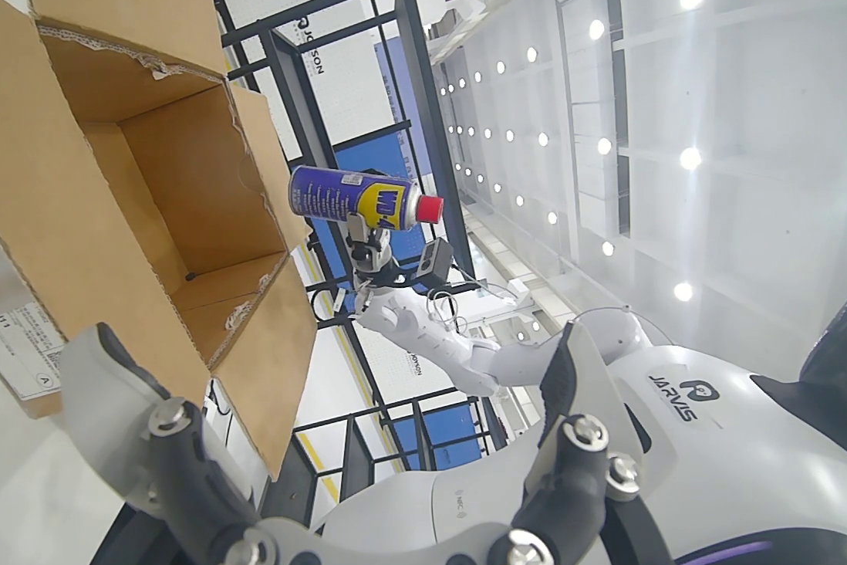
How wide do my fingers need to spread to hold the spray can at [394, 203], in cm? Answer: 5.5cm
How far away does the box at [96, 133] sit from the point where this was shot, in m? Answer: 0.415m
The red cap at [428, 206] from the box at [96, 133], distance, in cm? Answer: 40.3cm
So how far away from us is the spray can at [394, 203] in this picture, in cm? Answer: 44.4cm
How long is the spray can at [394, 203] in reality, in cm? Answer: 19.6cm
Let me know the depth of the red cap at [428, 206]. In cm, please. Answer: 45.2cm
